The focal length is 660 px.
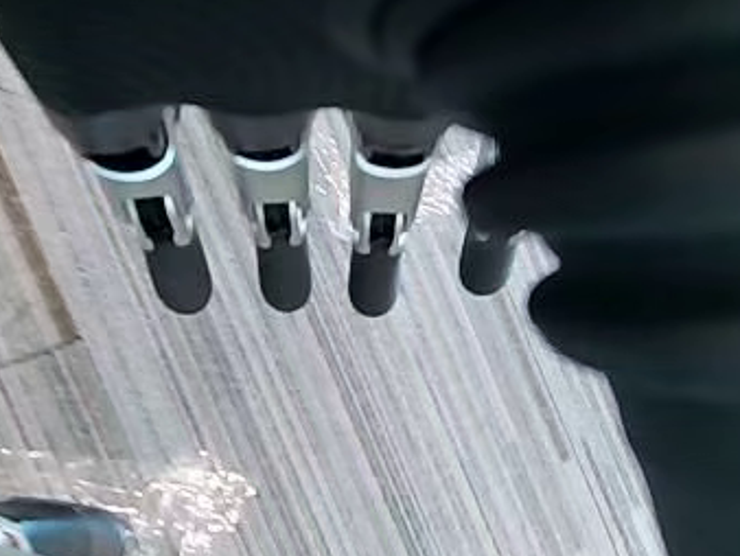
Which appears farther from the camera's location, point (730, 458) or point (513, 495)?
point (513, 495)

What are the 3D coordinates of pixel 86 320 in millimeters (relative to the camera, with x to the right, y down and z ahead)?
(-243, 37, 556)

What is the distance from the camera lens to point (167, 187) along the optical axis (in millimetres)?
135

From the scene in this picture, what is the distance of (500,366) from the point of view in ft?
2.214

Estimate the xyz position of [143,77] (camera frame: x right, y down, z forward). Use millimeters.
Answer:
(-30, -26, 90)

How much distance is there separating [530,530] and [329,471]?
0.222m

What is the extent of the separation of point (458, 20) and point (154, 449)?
1.815 ft

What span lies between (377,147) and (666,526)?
0.311 feet

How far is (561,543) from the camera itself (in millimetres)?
663

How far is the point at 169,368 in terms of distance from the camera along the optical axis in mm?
570

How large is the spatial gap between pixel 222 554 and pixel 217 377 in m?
0.157

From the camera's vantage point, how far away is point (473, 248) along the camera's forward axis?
17.2 centimetres

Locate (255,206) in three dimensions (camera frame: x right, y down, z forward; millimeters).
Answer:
(-28, -17, 163)

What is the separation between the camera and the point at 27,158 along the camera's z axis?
0.564 meters

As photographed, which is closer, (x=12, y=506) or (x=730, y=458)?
(x=730, y=458)

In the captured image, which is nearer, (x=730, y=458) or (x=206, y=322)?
(x=730, y=458)

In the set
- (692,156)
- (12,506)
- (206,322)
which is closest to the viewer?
(692,156)

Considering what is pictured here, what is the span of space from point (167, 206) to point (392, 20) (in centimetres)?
8.4

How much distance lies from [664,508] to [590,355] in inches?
0.83

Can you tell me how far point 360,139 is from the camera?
0.144 m

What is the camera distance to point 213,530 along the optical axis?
555 millimetres

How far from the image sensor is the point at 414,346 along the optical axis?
0.648m

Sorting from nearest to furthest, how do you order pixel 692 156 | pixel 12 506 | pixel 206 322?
pixel 692 156, pixel 12 506, pixel 206 322
